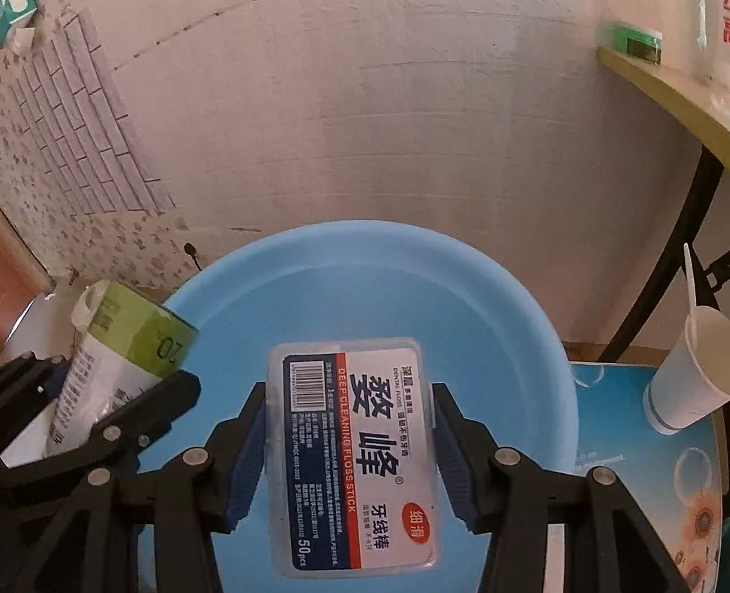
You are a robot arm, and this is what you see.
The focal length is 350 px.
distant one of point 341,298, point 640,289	Point 640,289.
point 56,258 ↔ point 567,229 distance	2.137 metres.
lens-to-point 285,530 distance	0.079 metres.
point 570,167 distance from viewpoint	0.455 metres.
